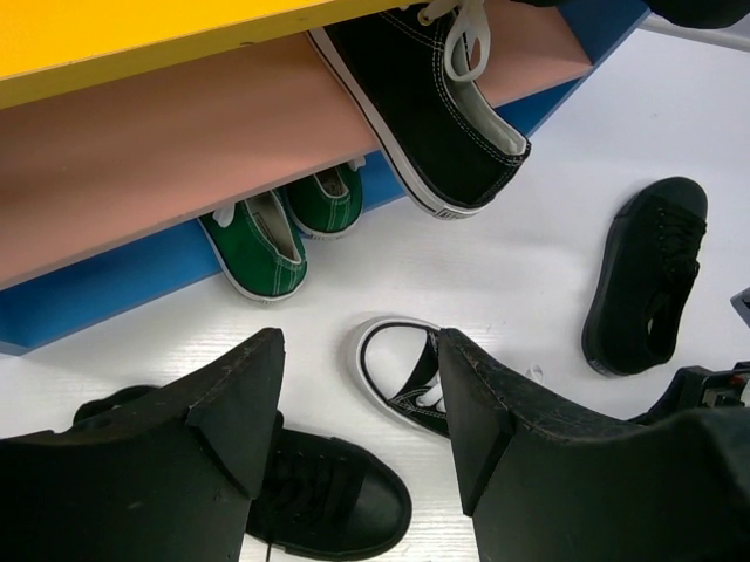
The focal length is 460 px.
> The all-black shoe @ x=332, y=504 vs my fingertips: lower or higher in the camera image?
lower
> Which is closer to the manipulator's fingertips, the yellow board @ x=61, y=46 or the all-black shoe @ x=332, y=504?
yellow board
